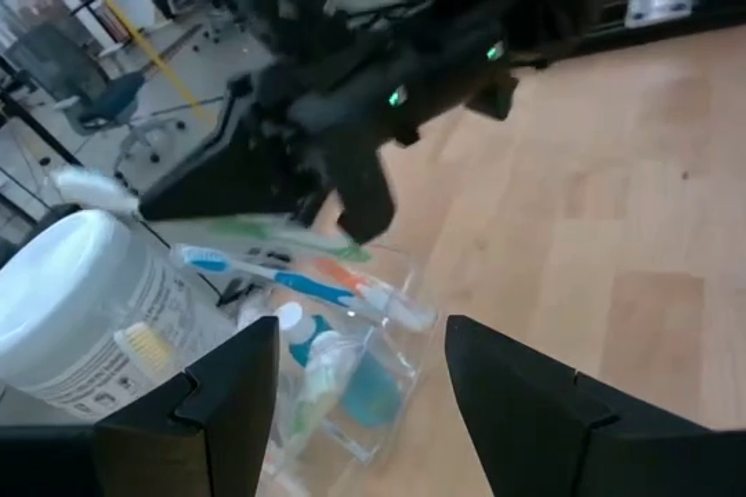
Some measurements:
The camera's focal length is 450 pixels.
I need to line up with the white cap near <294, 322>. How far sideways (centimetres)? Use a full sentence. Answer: Lining my fingers up with the white cap near <294, 322> takes a sideways move of 2.6 centimetres left.
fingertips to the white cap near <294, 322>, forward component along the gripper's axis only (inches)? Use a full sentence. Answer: Ignoring sideways offset, the white cap near <294, 322> is ahead of the fingertips along the gripper's pointing direction by 6.4 inches.
